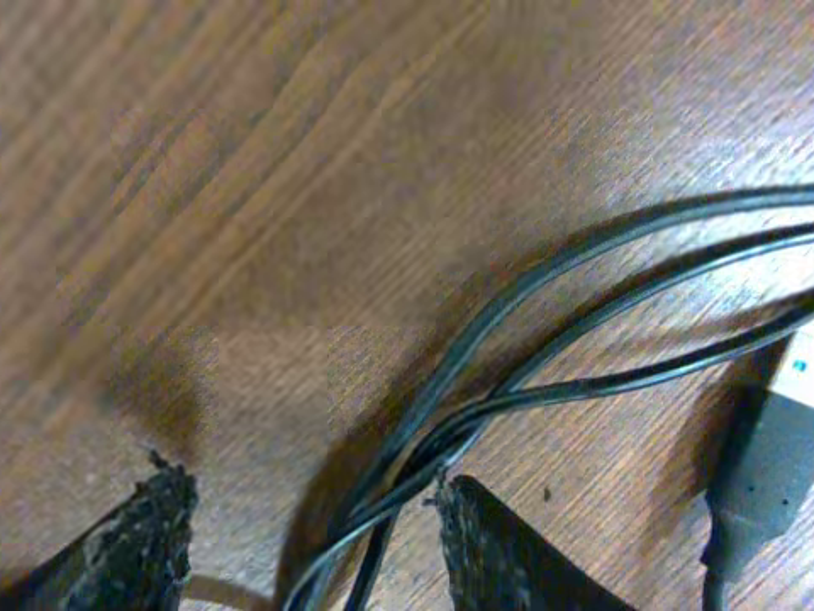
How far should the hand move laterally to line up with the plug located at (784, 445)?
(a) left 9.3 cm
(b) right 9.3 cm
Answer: (b) right 9.3 cm
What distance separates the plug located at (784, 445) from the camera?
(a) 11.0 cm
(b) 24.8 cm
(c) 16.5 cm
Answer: (a) 11.0 cm
